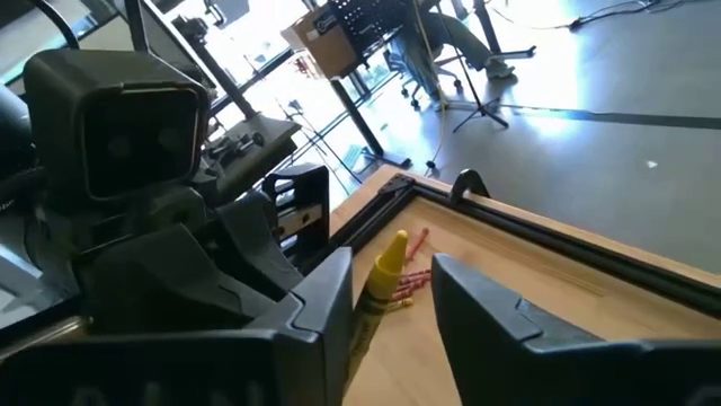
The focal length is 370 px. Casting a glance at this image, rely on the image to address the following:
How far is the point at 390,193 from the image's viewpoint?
73.0cm

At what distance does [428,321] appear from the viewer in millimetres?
483

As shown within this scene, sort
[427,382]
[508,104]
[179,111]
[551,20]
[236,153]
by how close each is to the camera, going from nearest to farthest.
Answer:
[179,111] → [427,382] → [236,153] → [508,104] → [551,20]

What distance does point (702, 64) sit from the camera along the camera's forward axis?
1787 millimetres

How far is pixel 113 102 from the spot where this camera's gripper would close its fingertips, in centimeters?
11.2

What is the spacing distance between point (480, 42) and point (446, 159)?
0.94m

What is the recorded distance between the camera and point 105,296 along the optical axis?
0.11 meters

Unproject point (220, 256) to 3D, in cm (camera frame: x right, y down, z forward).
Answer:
(-5.8, 2.1, 14.4)

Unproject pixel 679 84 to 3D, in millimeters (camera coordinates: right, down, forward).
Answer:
(1530, -585, 1769)

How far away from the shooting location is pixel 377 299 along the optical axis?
105 millimetres

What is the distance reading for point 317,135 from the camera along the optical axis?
11.396ft

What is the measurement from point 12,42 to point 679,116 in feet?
12.62

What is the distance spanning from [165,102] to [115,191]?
0.131 ft

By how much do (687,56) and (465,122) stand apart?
1209 millimetres

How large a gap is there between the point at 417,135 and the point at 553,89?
96.7cm

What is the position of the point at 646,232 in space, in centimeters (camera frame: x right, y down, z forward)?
(102.6, 10.8, 133.0)

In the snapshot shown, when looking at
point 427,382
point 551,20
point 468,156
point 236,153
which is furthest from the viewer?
point 551,20

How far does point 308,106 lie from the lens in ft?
11.14

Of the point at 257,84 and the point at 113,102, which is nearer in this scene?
the point at 113,102

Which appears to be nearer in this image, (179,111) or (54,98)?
(54,98)

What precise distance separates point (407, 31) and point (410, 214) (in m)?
2.00

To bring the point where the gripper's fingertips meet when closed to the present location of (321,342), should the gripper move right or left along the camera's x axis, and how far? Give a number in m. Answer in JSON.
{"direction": "left", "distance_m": 0.018}

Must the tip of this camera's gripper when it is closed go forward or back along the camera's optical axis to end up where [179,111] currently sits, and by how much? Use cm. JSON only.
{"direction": "forward", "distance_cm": 3.7}

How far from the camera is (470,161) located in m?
2.22

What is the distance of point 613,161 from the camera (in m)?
1.64

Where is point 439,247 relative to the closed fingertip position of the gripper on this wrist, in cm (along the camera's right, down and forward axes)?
(10.4, 5.1, 46.7)

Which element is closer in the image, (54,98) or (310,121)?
(54,98)
